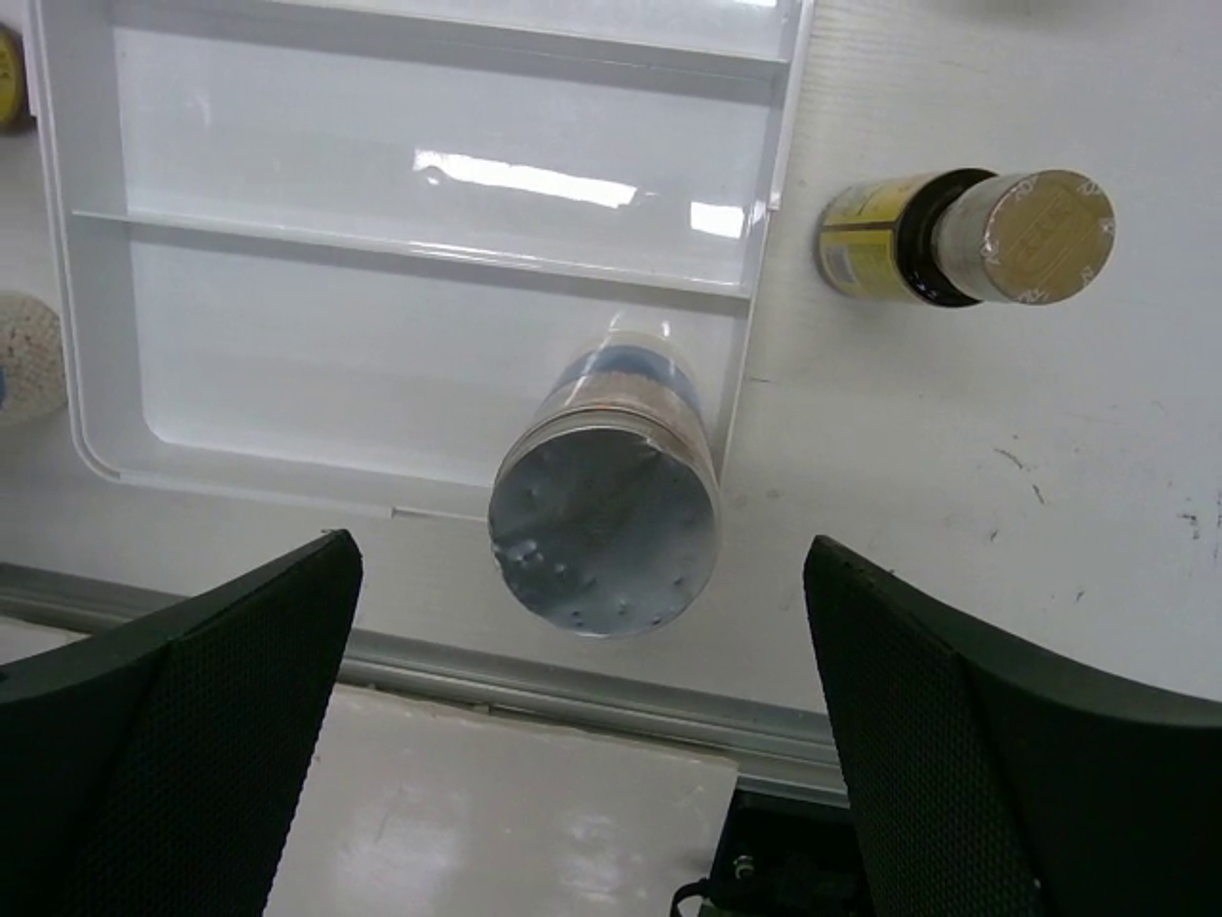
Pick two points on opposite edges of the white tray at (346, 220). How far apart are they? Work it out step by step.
True span ≈ 27.1 cm
Opposite edges: (60, 258), (760, 258)
Span in the image = 760 - 60 = 700 px
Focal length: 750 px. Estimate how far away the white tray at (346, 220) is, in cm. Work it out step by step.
Depth = focal length × true span / span in the image = 750 × 27.1 / 700 = 29.0 cm
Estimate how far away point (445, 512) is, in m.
0.312
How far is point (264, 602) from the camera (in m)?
0.111
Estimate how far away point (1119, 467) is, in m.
0.321
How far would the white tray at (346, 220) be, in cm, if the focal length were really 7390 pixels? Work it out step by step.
Depth = focal length × true span / span in the image = 7390 × 27.1 / 700 = 286.1 cm
